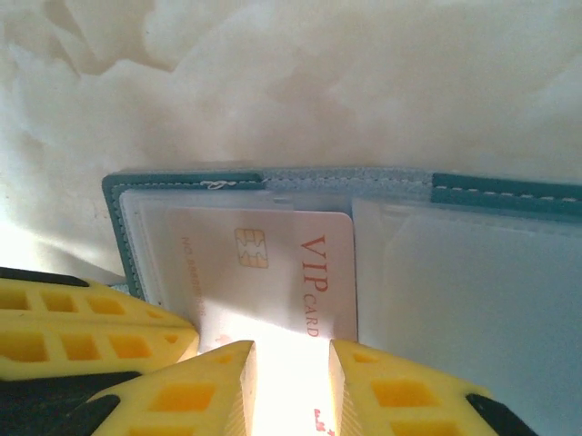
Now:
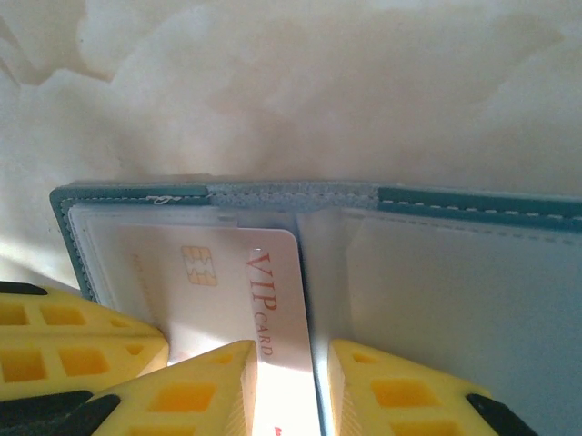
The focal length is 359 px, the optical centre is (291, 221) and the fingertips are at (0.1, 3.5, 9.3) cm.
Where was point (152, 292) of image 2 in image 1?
[201, 274]
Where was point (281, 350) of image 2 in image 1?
[327, 331]
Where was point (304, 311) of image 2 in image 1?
[354, 292]
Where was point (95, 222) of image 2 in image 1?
[146, 206]
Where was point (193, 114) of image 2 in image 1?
[252, 103]
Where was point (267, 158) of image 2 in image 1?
[325, 145]
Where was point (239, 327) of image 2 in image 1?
[287, 308]
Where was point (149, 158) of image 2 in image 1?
[205, 145]
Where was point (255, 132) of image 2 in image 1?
[313, 120]
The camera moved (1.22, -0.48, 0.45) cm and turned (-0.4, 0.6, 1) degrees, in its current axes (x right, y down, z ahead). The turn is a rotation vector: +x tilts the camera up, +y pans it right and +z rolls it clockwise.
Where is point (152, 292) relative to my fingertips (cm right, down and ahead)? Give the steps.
Match in image 1: (201, 274)
Lens distortion: small
Corrected for the turn = (201, 274) rotated by (0.4, -0.6, -1) degrees = (198, 273)
Disparity in x = 198 − 152 = 46 px
Pixels from centre = 198 − 291 = -93 px
Depth = (focal length × move right − pixels from centre × move ahead) / disparity = (359 × 1.22 − (-93) × 0.45) / 46 = (437.98 − (-41.85)) / 46 = 479.83 / 46 = 10.4 cm
Right of the camera = (x − centre x) × depth / focal length = (152 − 291) × 10.4 / 359 = -4.0 cm
Down from the camera = (y − centre y) × depth / focal length = (292 − 221) × 10.4 / 359 = 2.1 cm
From the fingertips = (right, down, depth) − fingertips = (-4.0, 2.1, 10.4) − (0.1, 3.5, 9.3) = (-4.1, -1.4, 1.1) cm
Between the fingers? no
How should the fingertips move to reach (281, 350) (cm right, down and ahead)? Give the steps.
Match in image 1: (327, 331)
Lens distortion: small
Corrected for the turn = (327, 331) rotated by (0.4, -0.6, -1) degrees = (325, 328)
Disparity in x = 325 − 281 = 44 px
Pixels from centre = 325 − 291 = 34 px
Depth = (focal length × move right − pixels from centre × move ahead) / disparity = (359 × 1.22 − 34 × 0.45) / 44 = (437.98 − 15.3) / 44 = 422.68 / 44 = 9.6 cm
Right of the camera = (x − centre x) × depth / focal length = (281 − 291) × 9.6 / 359 = -0.3 cm
Down from the camera = (y − centre y) × depth / focal length = (350 − 221) × 9.6 / 359 = 3.4 cm
From the fingertips = (right, down, depth) − fingertips = (-0.3, 3.4, 9.6) − (0.1, 3.5, 9.3) = (-0.4, -0.1, 0.3) cm
Between the fingers? yes
